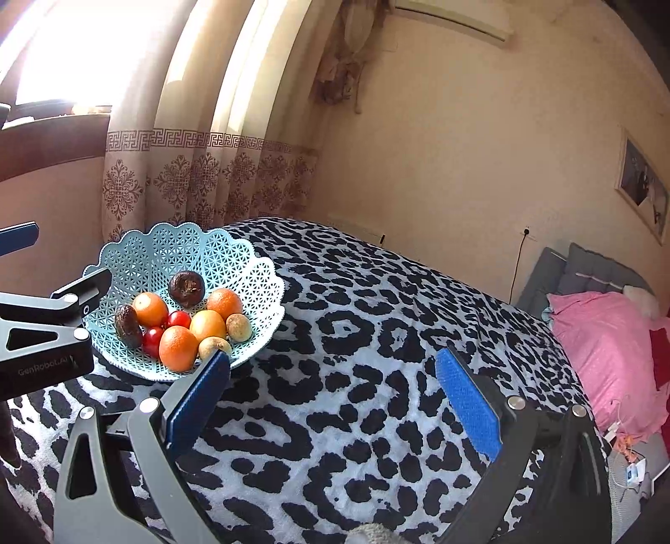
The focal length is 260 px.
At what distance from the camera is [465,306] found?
44.6cm

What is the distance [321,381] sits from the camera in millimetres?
237

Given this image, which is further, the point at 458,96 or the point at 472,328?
the point at 458,96

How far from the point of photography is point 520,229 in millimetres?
1388

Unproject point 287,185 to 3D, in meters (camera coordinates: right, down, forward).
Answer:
(-0.263, -0.531, 1.426)

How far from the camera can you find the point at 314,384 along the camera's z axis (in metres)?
0.23

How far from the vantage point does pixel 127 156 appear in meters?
0.40

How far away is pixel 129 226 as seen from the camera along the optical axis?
0.48m

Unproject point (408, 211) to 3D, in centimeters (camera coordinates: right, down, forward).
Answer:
(49.2, -42.2, 158.7)

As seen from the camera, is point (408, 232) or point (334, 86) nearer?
point (334, 86)

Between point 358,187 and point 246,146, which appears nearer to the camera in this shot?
point 246,146

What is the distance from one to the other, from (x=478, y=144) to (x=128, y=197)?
1.77 meters

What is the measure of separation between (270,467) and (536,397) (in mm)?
367

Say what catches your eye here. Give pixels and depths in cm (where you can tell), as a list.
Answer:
- pale blue lattice basket (167, 255): 27.7 cm
- pink pillow (603, 347)
- leopard-print blanket (377, 334): 31.5 cm

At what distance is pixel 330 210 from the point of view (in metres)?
1.74

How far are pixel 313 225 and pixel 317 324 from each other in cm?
31.4

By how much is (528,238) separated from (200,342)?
191.0 cm

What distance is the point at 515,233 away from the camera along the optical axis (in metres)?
1.41
